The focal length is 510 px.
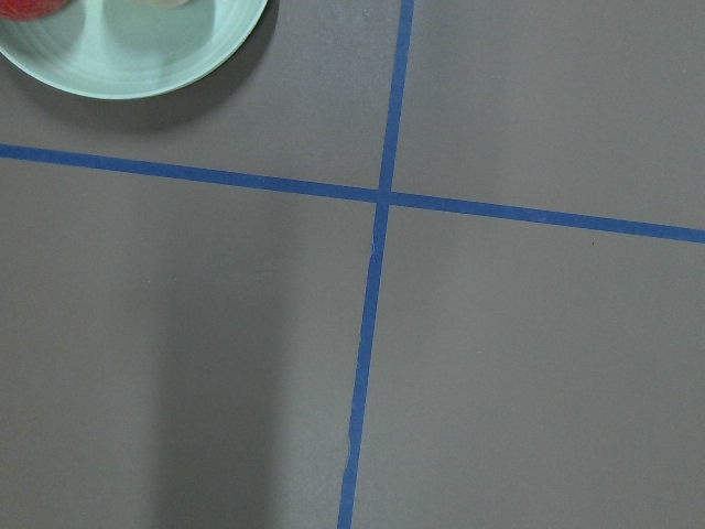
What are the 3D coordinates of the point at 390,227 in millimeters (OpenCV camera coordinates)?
(30, -28, 392)

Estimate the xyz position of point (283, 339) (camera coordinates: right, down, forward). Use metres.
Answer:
(-0.051, 0.057, 0.385)

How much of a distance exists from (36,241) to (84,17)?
6.81 inches

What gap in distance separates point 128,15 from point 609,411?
0.47 meters

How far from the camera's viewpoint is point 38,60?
0.37 m

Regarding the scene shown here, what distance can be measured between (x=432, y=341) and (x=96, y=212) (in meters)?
0.27

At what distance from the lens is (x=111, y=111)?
15.33 inches

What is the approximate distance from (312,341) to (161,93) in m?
0.21

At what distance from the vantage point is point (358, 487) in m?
0.38

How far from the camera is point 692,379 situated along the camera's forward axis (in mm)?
394

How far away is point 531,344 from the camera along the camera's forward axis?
0.39 m

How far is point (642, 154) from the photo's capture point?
40.0 cm

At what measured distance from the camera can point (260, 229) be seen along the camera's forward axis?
1.276 ft

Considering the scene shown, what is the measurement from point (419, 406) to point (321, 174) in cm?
19.1

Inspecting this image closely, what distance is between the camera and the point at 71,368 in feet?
1.24

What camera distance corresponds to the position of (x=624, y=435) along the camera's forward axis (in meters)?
0.39

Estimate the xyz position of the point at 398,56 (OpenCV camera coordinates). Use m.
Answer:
(0.037, -0.162, 0.398)

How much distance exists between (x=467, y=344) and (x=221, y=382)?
0.19 m
